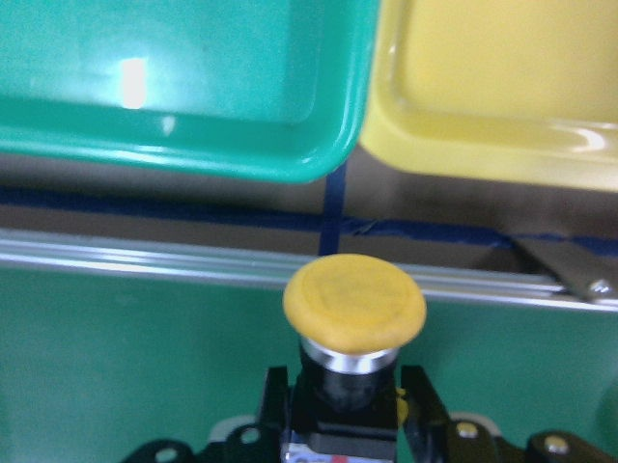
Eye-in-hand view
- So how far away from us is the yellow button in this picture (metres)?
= 0.13
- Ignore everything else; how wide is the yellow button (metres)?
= 0.04
